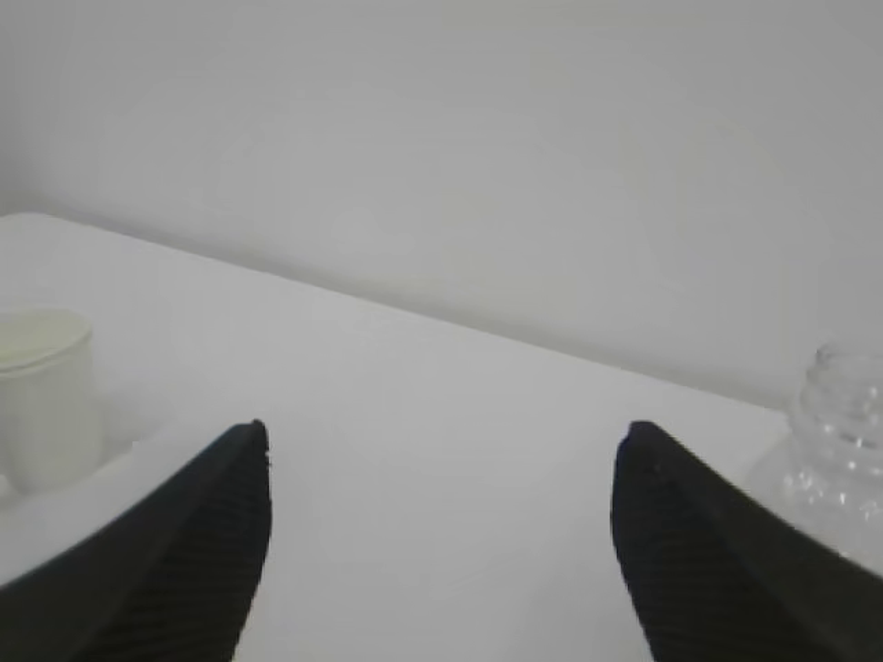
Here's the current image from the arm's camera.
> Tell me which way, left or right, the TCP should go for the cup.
left
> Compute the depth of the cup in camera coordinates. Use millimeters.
360
